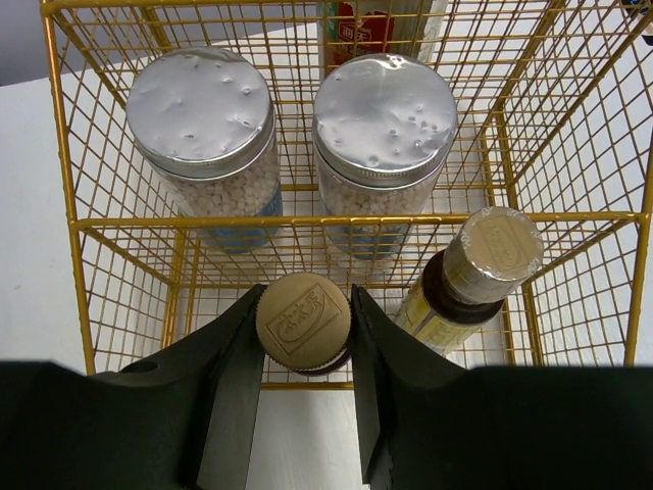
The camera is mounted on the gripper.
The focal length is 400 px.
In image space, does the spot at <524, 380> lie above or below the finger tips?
below
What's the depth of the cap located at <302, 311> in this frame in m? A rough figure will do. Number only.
0.11
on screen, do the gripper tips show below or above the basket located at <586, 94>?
below
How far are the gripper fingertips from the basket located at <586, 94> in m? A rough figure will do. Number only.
0.18
